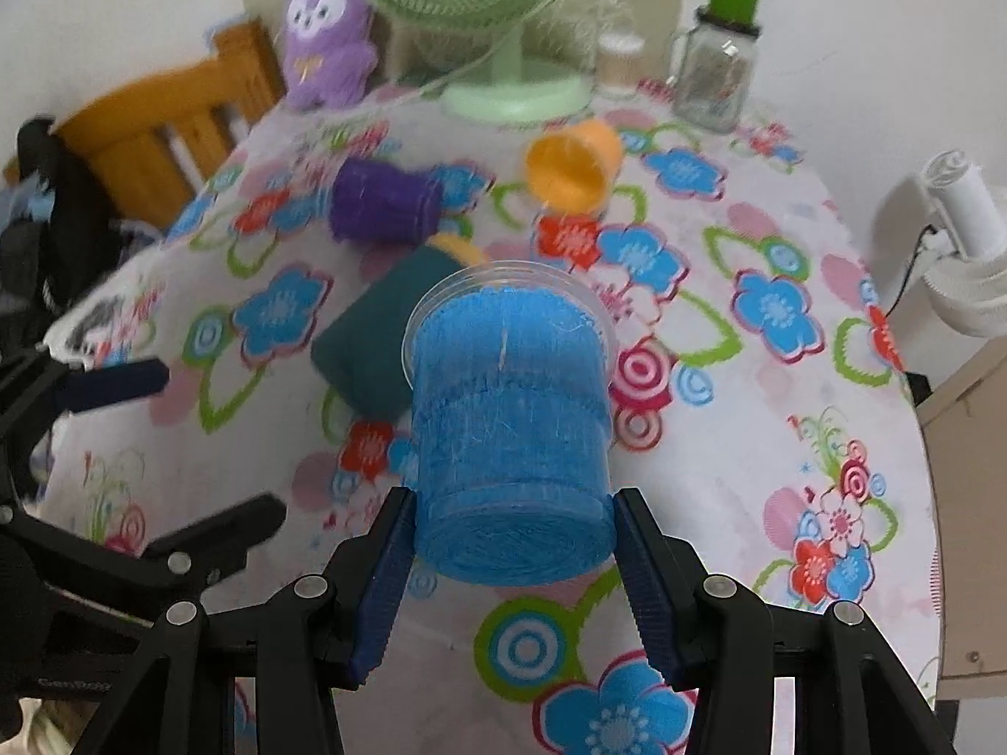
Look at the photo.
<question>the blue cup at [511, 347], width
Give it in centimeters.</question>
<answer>6</answer>
